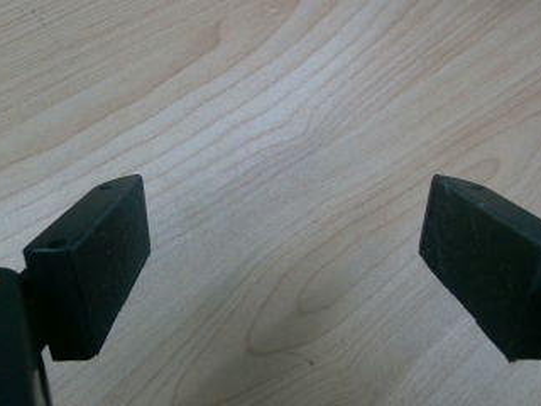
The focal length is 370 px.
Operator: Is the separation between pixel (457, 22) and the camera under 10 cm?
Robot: No
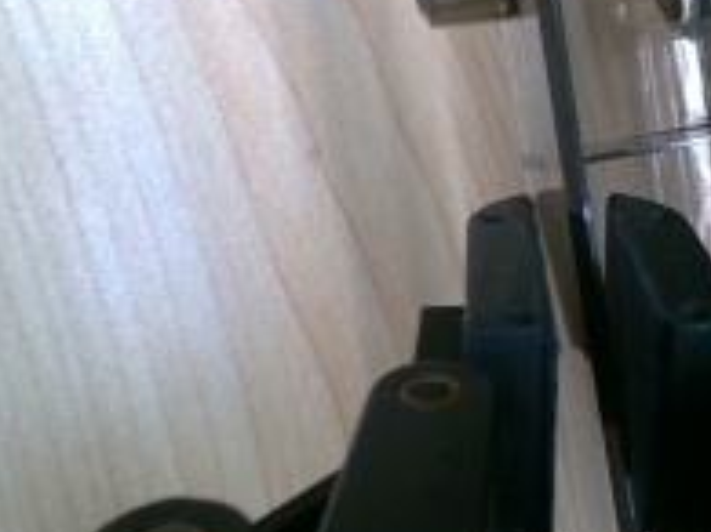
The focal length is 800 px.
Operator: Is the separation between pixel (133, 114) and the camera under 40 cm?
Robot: Yes
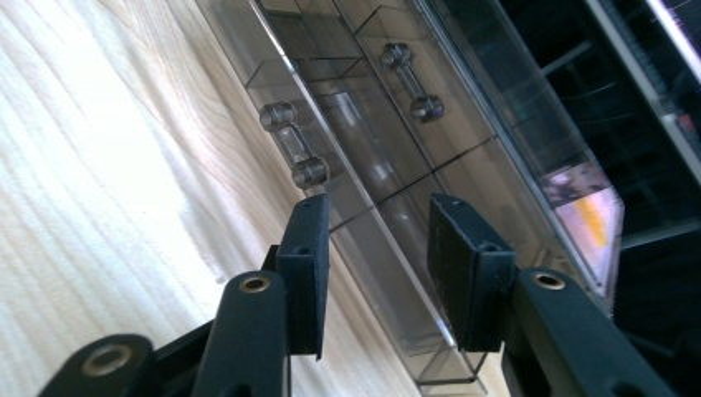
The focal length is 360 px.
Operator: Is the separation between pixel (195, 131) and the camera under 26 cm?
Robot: Yes
